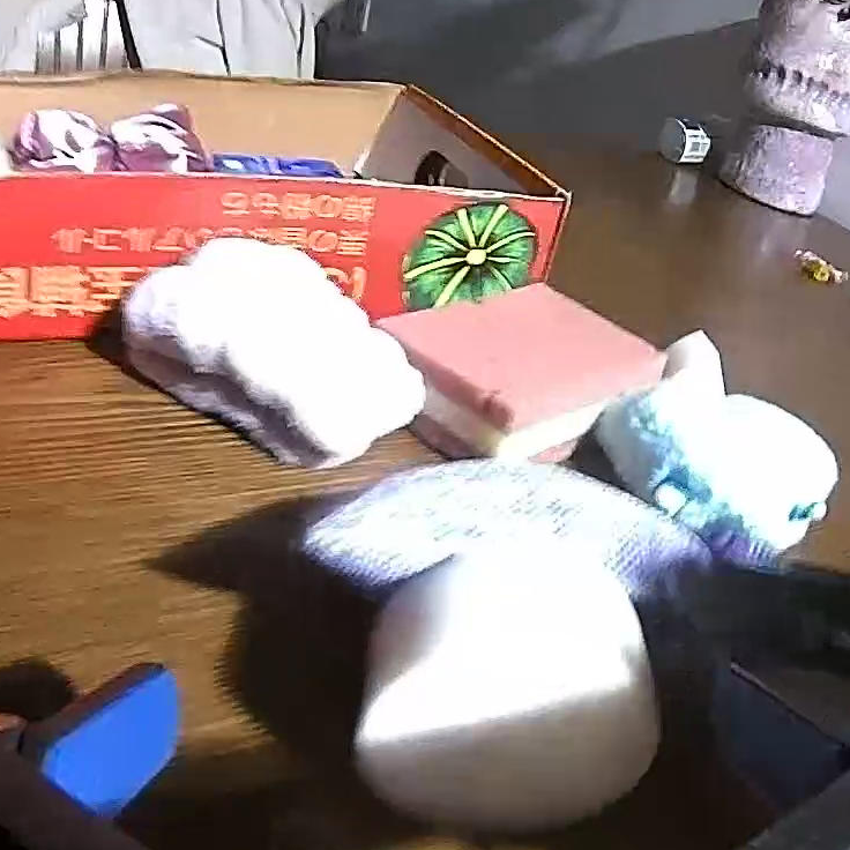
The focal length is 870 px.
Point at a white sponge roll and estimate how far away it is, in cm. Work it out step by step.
Pixel: (508, 692)
Edges: (366, 698), (651, 680)
Apparent size = sqrt((651 - 366)^2 + (698 - 680)^2) = 286 px
True size ≈ 5.2 cm
Distance from the camera = focal length * true size / apparent size = 870 * 5.2 / 286 = 15.8 cm
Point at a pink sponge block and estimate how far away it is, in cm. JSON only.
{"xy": [521, 370], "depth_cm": 30.8}
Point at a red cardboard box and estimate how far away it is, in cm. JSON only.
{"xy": [27, 254], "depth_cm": 29.1}
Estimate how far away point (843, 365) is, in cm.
47.7
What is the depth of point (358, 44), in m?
1.871
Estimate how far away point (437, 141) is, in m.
0.479
